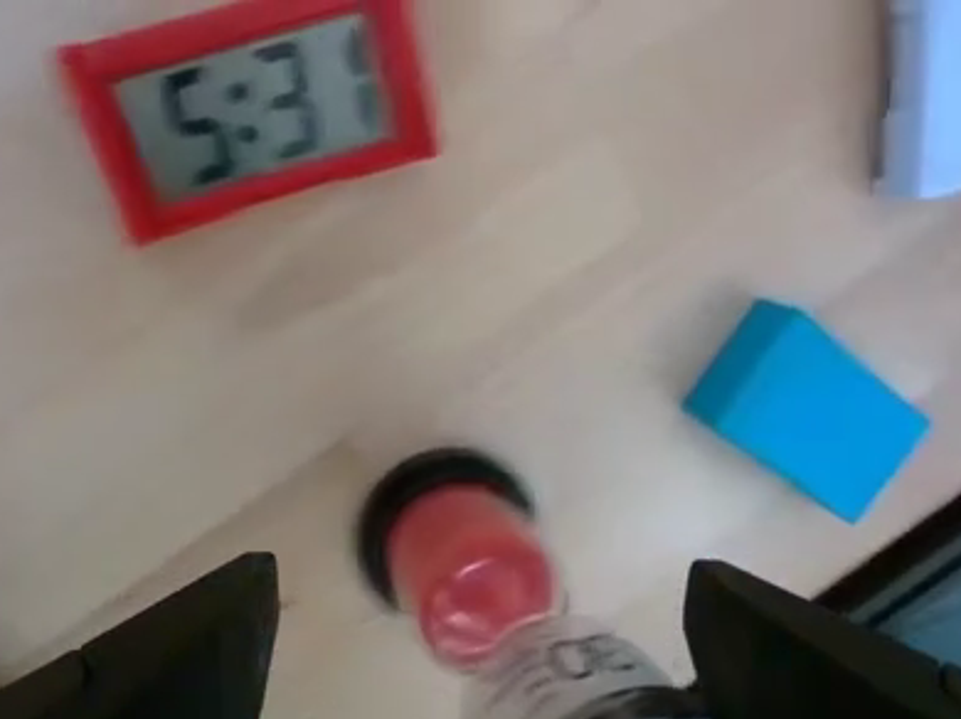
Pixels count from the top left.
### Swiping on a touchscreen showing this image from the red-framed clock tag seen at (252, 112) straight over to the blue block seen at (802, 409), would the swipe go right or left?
Right.

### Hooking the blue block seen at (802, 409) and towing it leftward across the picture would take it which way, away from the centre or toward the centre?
Toward the centre.

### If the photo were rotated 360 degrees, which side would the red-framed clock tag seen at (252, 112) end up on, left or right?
Left.

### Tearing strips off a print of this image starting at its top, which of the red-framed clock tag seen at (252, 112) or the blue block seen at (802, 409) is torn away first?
The red-framed clock tag.

